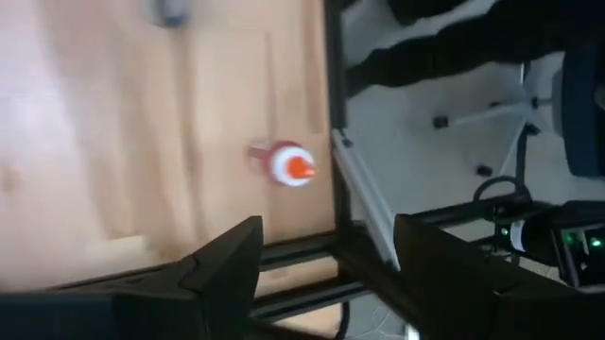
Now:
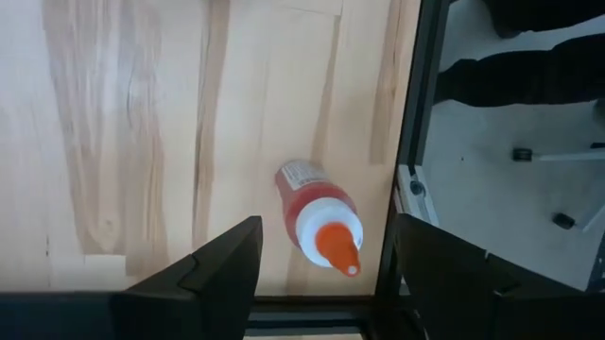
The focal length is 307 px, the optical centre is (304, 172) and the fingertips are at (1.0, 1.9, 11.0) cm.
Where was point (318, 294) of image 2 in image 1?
[293, 236]
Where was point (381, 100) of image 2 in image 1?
[310, 87]
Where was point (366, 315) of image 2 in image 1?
[333, 242]
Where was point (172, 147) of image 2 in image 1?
[164, 145]
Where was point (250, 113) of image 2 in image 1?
[219, 110]
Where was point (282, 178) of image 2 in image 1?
[253, 149]
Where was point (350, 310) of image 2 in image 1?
[320, 240]
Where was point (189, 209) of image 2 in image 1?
[186, 189]
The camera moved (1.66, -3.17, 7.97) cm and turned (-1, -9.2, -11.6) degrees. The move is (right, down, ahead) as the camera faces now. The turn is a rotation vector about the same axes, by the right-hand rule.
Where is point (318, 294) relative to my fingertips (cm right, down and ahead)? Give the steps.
In image 1: (293, 236)
Lens distortion: small
With the camera's turn undone = (293, 236) rotated by (1, 9.2, 11.6) degrees = (330, 232)
Disparity in y = 232 − 294 = -62 px
Pixels from centre = 232 − 172 = 60 px
Depth = (focal length × move down − pixels from centre × move ahead) ÷ disparity = (307 × (-3.17) − 60 × 7.97) ÷ (-62) = (-973.19 − 478.2) ÷ (-62) = -1451.39 ÷ (-62) = 23.4 cm
Right of the camera = (x − centre x) × depth ÷ focal length = (318 − 304) × 23.4 ÷ 307 = 1.1 cm
Down from the camera = (y − centre y) × depth ÷ focal length = (294 − 172) × 23.4 ÷ 307 = 9.3 cm
Offset = (right, down, depth) − fingertips = (1.1, 9.3, 23.4) − (1.0, 1.9, 11.0) = (0.1, 7.4, 12.4) cm
Between the fingers? no
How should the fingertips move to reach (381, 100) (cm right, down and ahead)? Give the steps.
In image 1: (310, 87)
Lens distortion: small
With the camera's turn undone = (310, 87) rotated by (1, 9.2, 11.6) degrees = (378, 87)
Disparity in y = 87 − 100 = -13 px
Pixels from centre = 87 − 172 = -85 px
Depth = (focal length × move down − pixels from centre × move ahead) ÷ disparity = (307 × (-3.17) − (-85) × 7.97) ÷ (-13) = (-973.19 − (-677.45)) ÷ (-13) = -295.74 ÷ (-13) = 22.7 cm
Right of the camera = (x − centre x) × depth ÷ focal length = (381 − 304) × 22.7 ÷ 307 = 5.7 cm
Down from the camera = (y − centre y) × depth ÷ focal length = (100 − 172) × 22.7 ÷ 307 = -5.3 cm
Offset = (right, down, depth) − fingertips = (5.7, -5.3, 22.7) − (1.0, 1.9, 11.0) = (4.7, -7.2, 11.7) cm
Between the fingers? no
